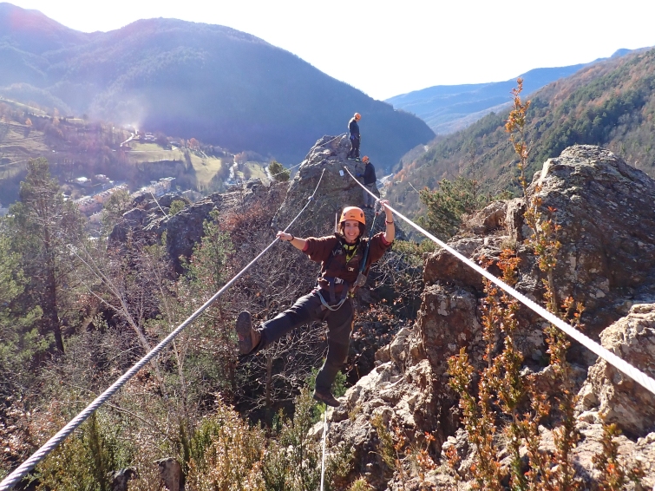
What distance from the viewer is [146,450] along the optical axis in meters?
5.17

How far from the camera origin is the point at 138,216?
24642 mm

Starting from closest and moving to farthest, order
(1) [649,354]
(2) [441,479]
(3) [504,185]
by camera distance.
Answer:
(1) [649,354] < (2) [441,479] < (3) [504,185]

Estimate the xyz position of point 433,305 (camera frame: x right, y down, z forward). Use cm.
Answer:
(123, 70, 466)

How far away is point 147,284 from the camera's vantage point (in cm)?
1346

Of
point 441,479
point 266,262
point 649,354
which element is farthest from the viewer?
point 266,262

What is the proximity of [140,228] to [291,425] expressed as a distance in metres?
20.0

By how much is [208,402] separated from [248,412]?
1225 millimetres

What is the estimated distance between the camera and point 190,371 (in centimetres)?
917

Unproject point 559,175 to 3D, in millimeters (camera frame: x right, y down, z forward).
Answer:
(2368, -715, 4138)

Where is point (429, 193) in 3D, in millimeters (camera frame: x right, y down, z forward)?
(3321, -1693, 13122)

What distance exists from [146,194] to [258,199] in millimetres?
15788

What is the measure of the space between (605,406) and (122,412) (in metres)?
8.66

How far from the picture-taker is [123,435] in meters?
7.36

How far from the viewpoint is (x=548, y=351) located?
2542 millimetres

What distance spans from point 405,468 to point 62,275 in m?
17.2

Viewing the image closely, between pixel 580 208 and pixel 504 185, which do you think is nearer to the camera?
pixel 580 208

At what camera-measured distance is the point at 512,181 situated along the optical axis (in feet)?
15.0

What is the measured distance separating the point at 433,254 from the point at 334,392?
13.0ft

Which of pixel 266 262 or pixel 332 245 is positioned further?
pixel 266 262

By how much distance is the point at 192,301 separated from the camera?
9284 mm

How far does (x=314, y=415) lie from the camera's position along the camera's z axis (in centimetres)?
709
